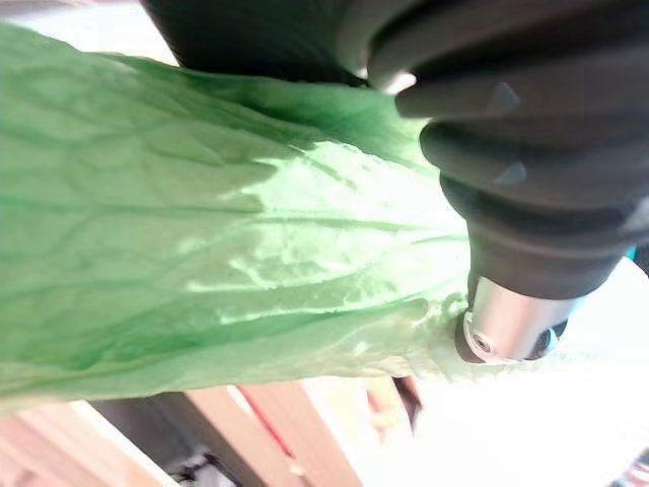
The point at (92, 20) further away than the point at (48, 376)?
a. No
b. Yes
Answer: b
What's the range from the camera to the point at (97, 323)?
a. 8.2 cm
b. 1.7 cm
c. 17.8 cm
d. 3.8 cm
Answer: a
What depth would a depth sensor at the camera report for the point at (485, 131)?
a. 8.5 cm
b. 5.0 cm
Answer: b
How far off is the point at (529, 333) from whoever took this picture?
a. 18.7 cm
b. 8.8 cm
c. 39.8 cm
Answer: b
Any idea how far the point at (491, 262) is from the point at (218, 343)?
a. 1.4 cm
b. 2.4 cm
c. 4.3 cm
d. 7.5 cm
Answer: d
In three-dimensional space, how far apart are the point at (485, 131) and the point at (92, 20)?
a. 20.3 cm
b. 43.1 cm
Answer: a
